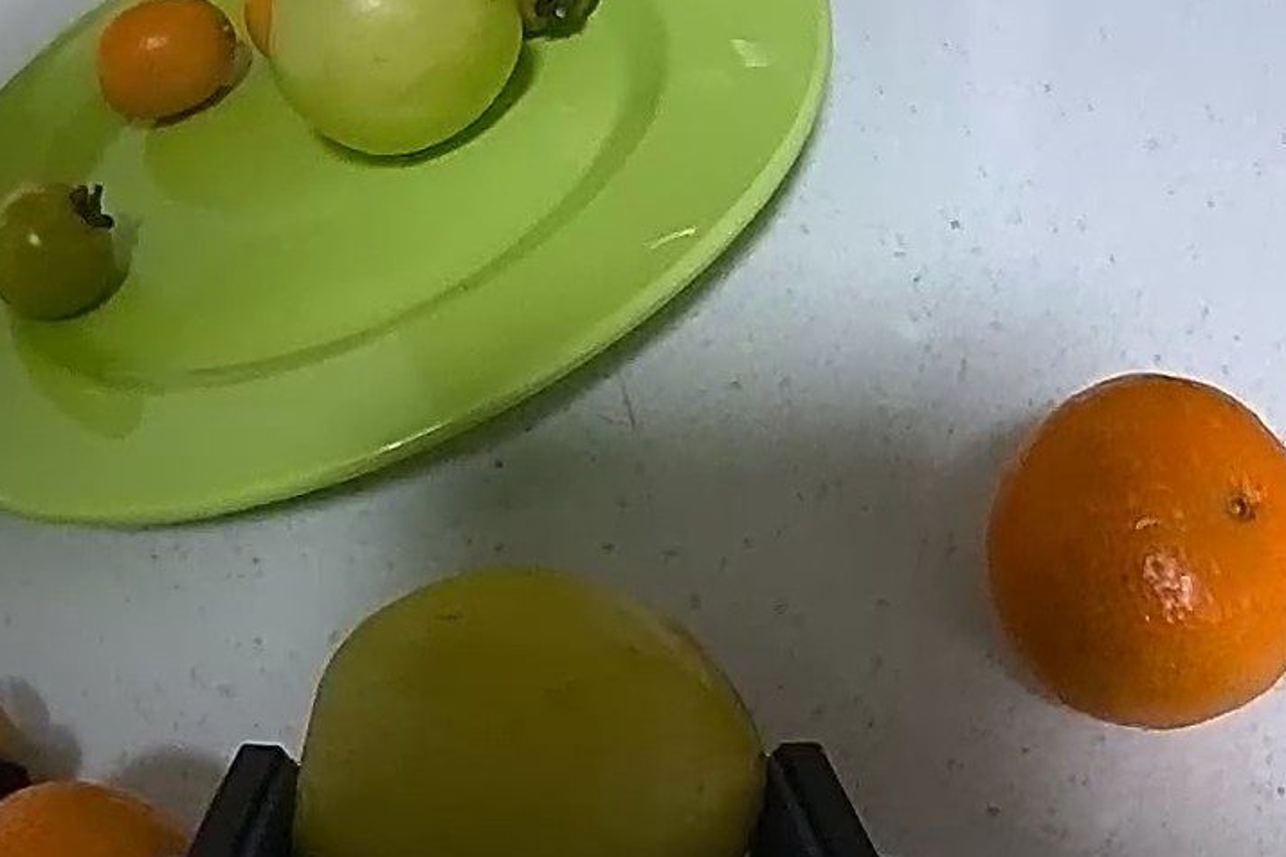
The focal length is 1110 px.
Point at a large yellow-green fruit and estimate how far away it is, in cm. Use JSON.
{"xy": [526, 771], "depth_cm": 9.8}
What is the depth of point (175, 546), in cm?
18.2
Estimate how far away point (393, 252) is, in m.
0.205
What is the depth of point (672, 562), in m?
0.156
